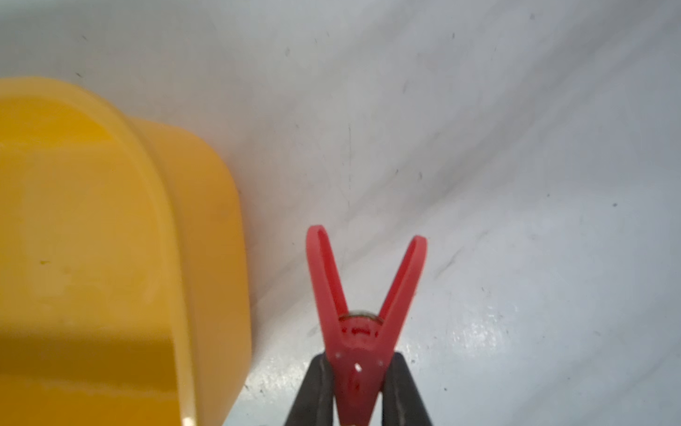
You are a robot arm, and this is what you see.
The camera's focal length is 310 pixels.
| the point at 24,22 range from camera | 17.0cm |
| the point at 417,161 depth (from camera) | 13.7cm |
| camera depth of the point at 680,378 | 13.0cm |
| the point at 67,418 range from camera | 18.1cm |
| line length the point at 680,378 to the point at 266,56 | 22.5cm |
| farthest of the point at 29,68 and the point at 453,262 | The point at 29,68 |
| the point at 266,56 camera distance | 14.4cm |
